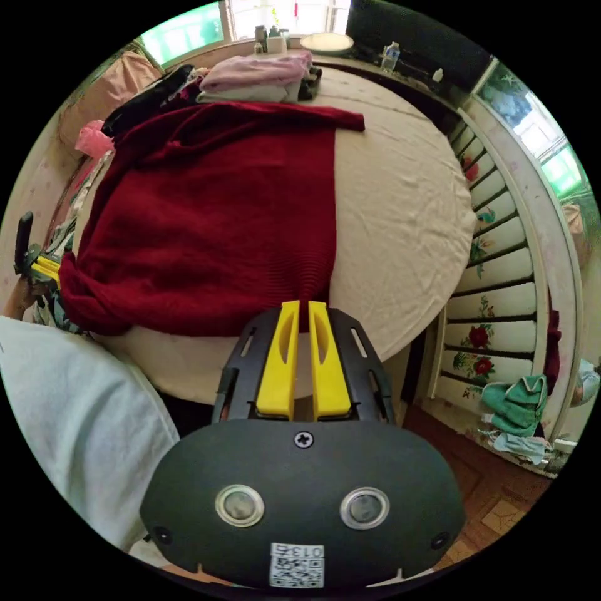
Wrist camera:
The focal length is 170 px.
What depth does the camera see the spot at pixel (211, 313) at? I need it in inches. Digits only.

7

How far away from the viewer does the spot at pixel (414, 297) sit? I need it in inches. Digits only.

9

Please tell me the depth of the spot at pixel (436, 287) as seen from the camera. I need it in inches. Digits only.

9

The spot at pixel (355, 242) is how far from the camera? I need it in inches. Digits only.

9

